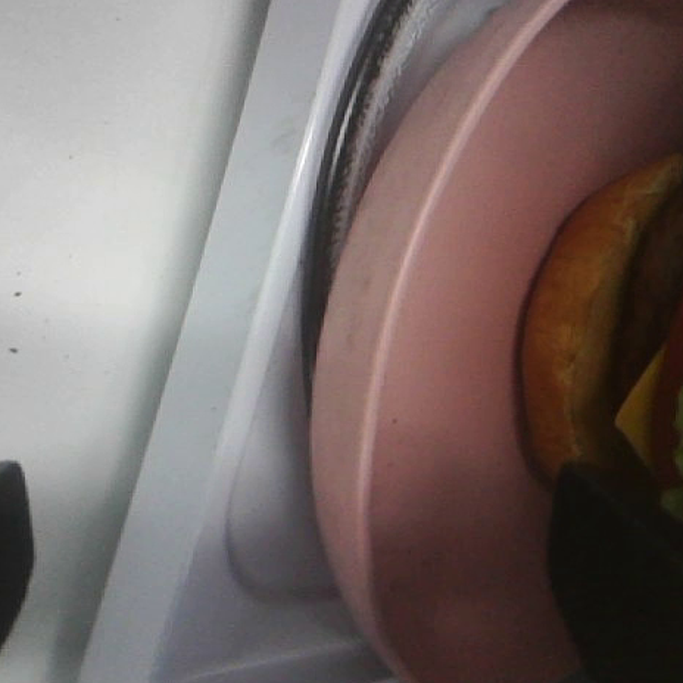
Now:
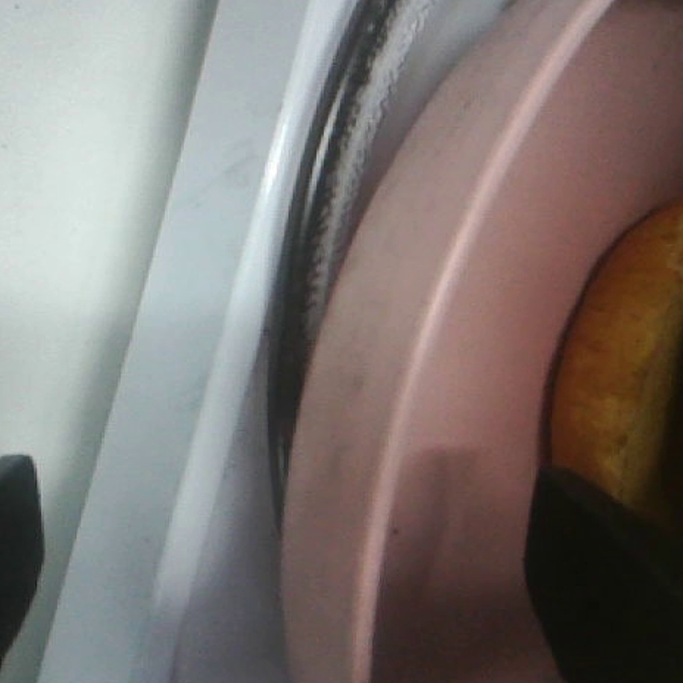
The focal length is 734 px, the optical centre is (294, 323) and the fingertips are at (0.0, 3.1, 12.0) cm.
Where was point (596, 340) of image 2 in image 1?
[556, 280]
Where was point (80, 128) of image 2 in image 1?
[157, 113]
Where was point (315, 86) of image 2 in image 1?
[339, 79]
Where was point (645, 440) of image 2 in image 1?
[591, 358]
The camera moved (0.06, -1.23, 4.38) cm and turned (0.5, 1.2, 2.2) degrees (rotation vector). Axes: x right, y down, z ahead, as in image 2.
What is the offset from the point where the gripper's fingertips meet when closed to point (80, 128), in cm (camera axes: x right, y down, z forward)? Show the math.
Match in image 1: (157, 113)
Lens distortion: small
With the camera's turn undone = (157, 113) rotated by (-0.5, -1.2, -2.2) degrees = (134, 125)
Parallax in x = 134 − 80 = 54 px
Pixels from centre = 134 − 294 = -160 px
Depth = (focal length × move right − pixels from centre × move ahead) ÷ parallax = (734 × 0.06 − (-160) × 4.38) ÷ 54 = (44.04 − (-700.8)) ÷ 54 = 744.84 ÷ 54 = 13.8 cm
Right of the camera = (x − centre x) × depth ÷ focal length = (80 − 294) × 13.8 ÷ 734 = -4.0 cm
Down from the camera = (y − centre y) × depth ÷ focal length = (128 − 323) × 13.8 ÷ 734 = -3.7 cm
From the fingertips = (right, down, depth) − fingertips = (-4.0, -3.7, 13.8) − (0.0, 3.1, 12.0) = (-4.0, -6.8, 1.8) cm
Between the fingers? no
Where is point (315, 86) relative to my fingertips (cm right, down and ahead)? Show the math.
Match in image 1: (339, 79)
Lens distortion: small
With the camera's turn undone = (339, 79) rotated by (-0.5, -1.2, -2.2) degrees = (314, 85)
Parallax in x = 314 − 315 = -1 px, too small to triangulate
Depth by eye ≈ 11.9 cm
Right of the camera = (x − centre x) × depth ÷ focal length = (315 − 294) × 11.9 ÷ 734 = 0.3 cm
Down from the camera = (y − centre y) × depth ÷ focal length = (86 − 323) × 11.9 ÷ 734 = -3.8 cm
From the fingertips = (right, down, depth) − fingertips = (0.3, -3.8, 11.9) − (0.0, 3.1, 12.0) = (0.3, -6.9, -0.1) cm
Between the fingers? no
